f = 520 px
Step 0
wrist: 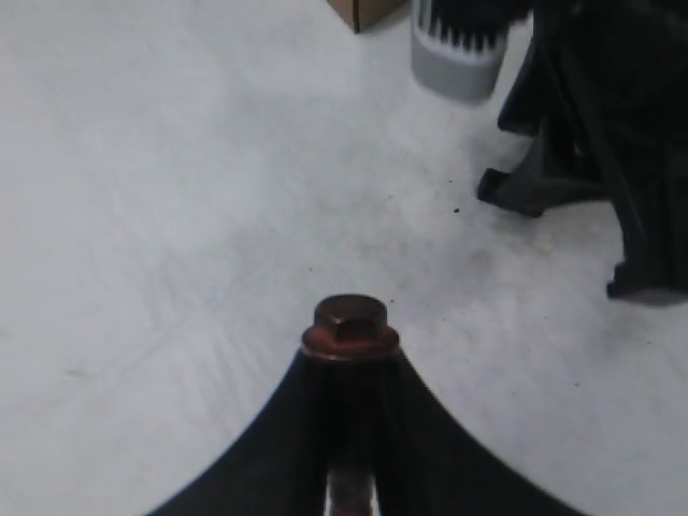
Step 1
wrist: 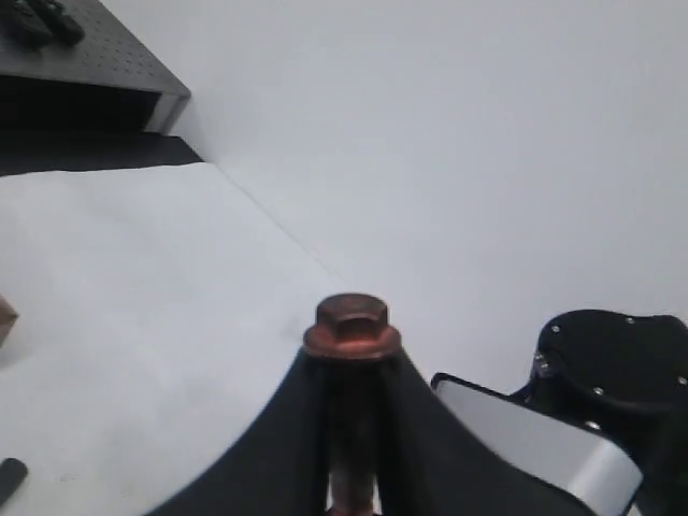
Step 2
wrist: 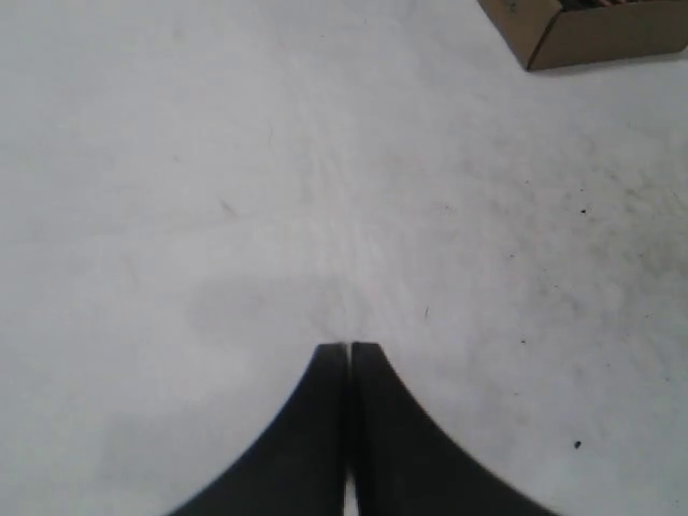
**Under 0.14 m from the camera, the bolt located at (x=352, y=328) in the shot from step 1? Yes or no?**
yes

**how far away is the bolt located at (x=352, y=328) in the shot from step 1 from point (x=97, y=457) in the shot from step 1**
0.364 m

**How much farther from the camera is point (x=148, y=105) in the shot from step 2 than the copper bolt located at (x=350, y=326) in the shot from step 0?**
0.230 m

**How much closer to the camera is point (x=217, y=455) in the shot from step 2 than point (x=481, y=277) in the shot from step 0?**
0.049 m

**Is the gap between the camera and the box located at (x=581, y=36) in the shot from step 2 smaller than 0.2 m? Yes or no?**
no

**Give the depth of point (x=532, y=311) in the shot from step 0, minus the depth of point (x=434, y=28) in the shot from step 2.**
-0.134 m

